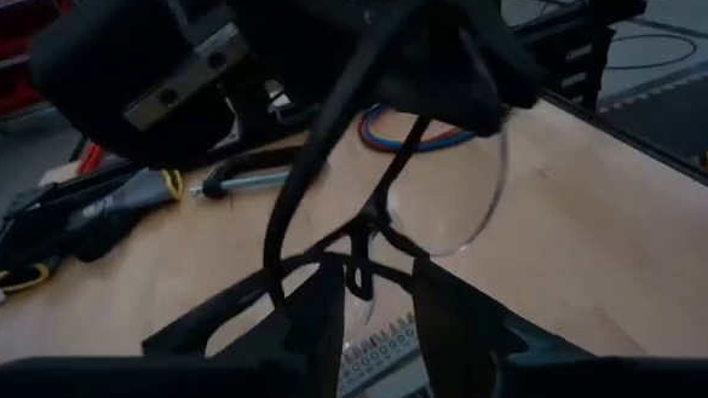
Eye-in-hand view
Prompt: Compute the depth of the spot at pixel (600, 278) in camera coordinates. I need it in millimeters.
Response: About 302 mm.

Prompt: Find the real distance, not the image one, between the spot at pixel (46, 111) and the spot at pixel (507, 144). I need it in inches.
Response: About 161.1 in.

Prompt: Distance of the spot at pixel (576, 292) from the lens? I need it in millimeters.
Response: About 297 mm.

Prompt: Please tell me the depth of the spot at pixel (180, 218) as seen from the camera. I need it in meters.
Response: About 0.480 m.

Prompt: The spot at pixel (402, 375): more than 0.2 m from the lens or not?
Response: Yep.

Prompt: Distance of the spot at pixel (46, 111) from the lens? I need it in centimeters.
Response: About 331.7 cm.

